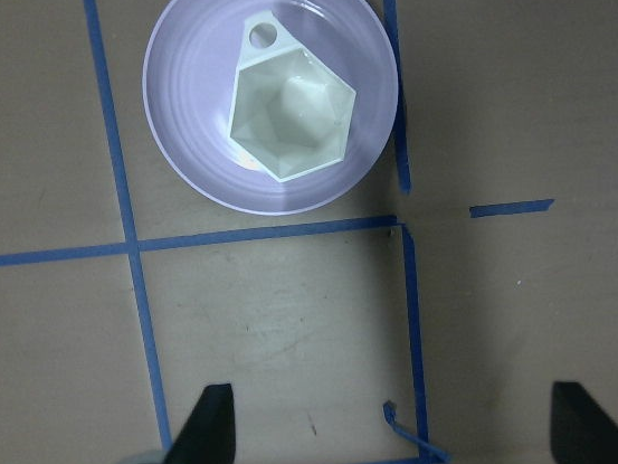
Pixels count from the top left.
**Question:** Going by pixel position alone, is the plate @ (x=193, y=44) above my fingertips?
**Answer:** Yes.

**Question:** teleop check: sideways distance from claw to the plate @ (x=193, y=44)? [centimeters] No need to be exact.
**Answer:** Approximately 14 centimeters to the left.

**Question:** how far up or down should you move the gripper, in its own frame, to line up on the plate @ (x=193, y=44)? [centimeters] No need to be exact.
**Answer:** The gripper should go 16 centimeters up.

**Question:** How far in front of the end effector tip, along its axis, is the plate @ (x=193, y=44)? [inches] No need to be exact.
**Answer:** 11 inches forward.

